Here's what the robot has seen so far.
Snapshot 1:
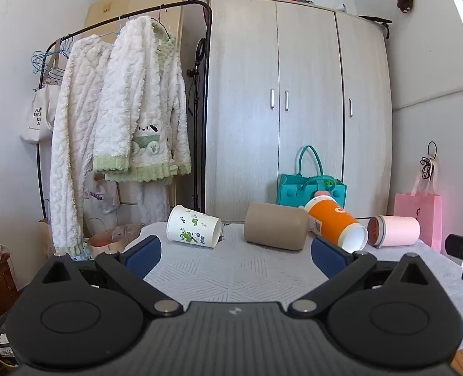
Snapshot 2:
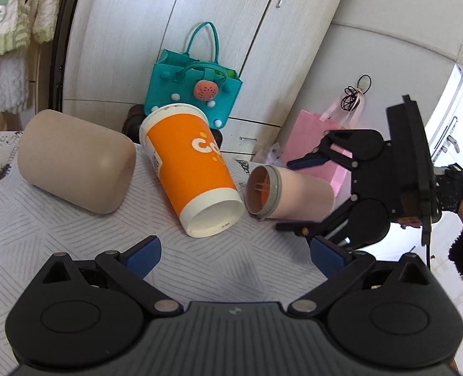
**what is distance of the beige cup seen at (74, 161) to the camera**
15.5 centimeters.

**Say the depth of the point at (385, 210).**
18.1 centimeters.

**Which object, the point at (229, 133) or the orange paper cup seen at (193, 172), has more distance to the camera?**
The point at (229, 133).

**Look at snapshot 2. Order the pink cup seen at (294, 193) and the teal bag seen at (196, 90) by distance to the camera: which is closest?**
The pink cup.

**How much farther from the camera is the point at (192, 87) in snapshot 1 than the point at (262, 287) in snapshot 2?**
110.8 centimeters.

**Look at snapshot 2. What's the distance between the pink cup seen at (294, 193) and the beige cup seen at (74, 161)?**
22.2 centimeters.

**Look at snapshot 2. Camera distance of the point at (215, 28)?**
72.5 centimeters.

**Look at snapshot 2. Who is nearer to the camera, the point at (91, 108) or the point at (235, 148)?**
The point at (91, 108).

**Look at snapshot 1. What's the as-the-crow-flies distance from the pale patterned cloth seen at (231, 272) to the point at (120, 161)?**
49.1 centimeters.

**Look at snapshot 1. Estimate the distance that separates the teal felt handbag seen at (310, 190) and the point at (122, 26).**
113.2 centimeters.

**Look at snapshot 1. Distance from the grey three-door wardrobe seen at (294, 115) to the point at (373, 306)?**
110.7 centimeters.

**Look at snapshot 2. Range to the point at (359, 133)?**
23.0 centimeters.

